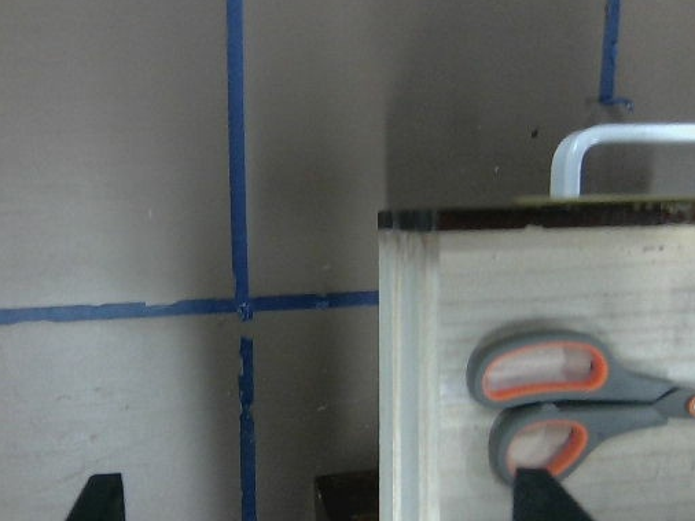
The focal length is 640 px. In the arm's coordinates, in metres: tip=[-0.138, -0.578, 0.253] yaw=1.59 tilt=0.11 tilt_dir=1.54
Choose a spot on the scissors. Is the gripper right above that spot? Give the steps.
Scissors: pixel (565, 393)
Where the gripper would land: (244, 301)
Error right in the picture: about 0.150 m
Error up in the picture: about -0.029 m
Picture right, in the arm's axes = (cos(yaw), sin(yaw)) = (cos(1.59), sin(1.59)) = (-0.019, 1.000)
Picture up, in the arm's axes = (-sin(yaw), cos(yaw)) = (-1.000, -0.019)
Move = error right * picture right + error up * picture up = 0.150 * (-0.019, 1.000) + (-0.029) * (-1.000, -0.019) = (0.026, 0.151) m
Target = tip + move = (-0.138, -0.578) + (0.026, 0.151) = (-0.112, -0.427) m
Distance to move = sqrt(0.026^2 + 0.151^2) = 0.153 m
Lined up (within 0.02 m)? 0.153 >= 0.02, so no
